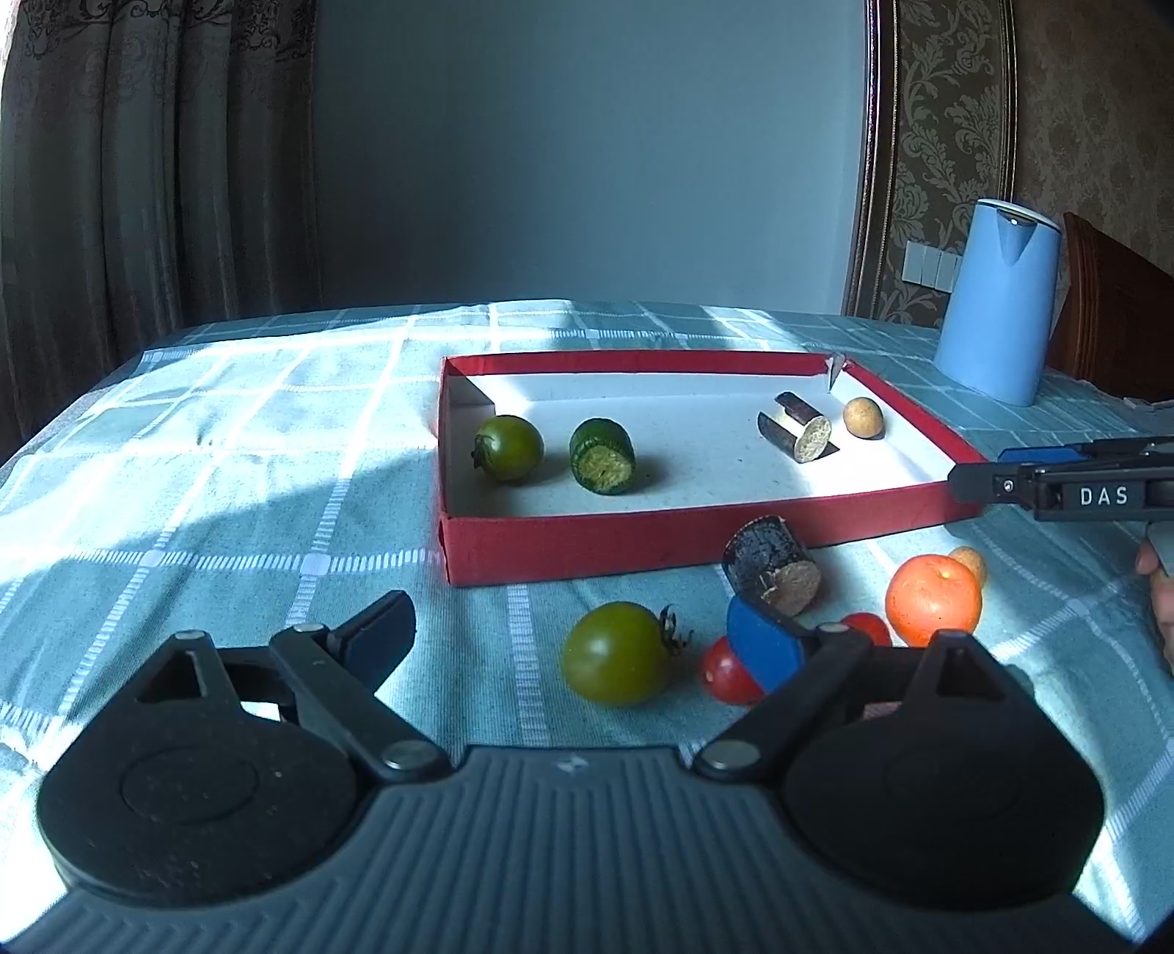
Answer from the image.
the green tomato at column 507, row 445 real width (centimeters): 3.5
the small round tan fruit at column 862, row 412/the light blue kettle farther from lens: light blue kettle
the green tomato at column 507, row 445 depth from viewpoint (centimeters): 27.2
